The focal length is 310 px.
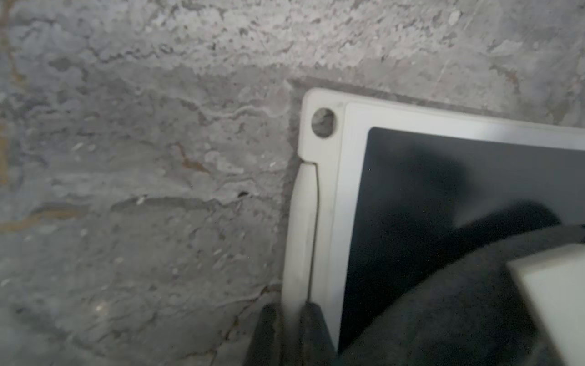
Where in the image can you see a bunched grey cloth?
(429, 342)

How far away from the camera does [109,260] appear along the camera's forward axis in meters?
0.08

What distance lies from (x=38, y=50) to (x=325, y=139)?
0.07 m

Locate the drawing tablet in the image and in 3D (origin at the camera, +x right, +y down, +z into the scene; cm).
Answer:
(523, 181), at (8.1, -0.1, 10.7)

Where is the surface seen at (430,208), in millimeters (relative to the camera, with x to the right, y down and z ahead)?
(43, 7, 97)

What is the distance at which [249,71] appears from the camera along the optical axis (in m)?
0.08

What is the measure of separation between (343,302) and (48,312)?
7.8cm

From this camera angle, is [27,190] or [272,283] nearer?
[27,190]

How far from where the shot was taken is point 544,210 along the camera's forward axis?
0.11 meters

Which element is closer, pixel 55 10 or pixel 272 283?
pixel 55 10

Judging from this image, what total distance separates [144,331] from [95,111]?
5.6 cm

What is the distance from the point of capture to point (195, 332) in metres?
0.09

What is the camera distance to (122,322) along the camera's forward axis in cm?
8.5

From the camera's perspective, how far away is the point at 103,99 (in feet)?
0.24

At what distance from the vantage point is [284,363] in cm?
9.3

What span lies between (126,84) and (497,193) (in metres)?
0.12

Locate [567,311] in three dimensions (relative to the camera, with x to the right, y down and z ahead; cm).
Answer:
(7.6, 3.3, 8.8)

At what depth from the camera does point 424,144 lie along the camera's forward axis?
3.58 inches
